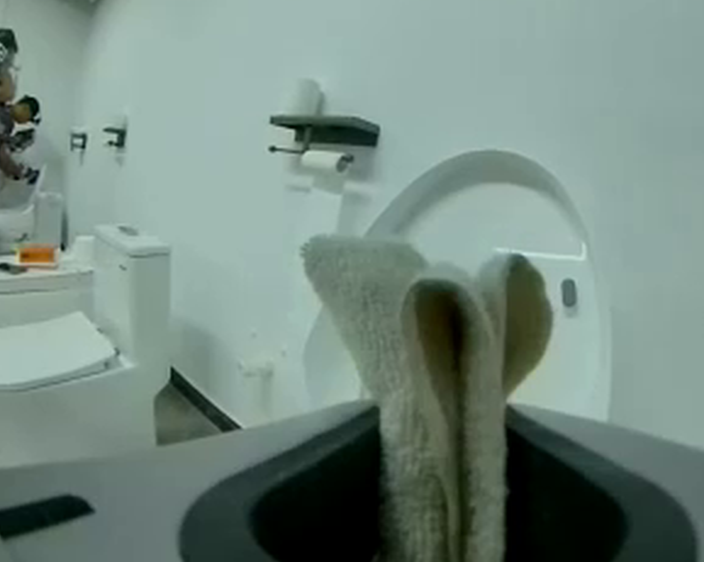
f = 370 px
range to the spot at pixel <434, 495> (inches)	3.4
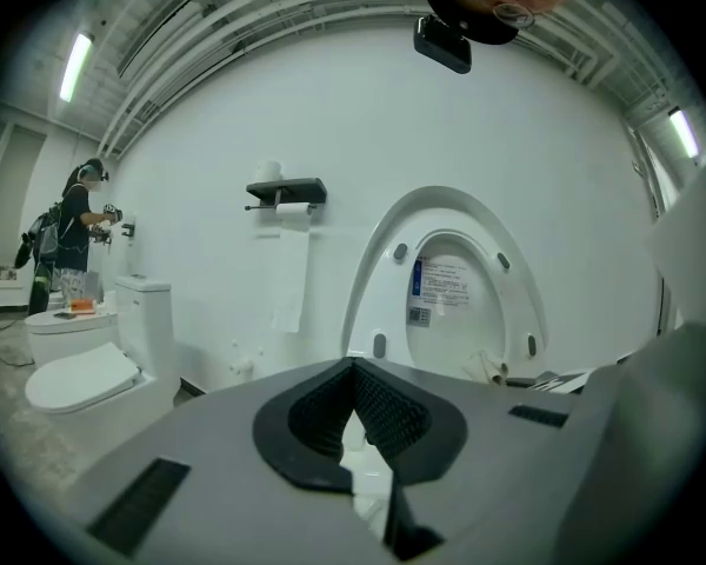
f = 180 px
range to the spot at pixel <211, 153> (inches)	26.7
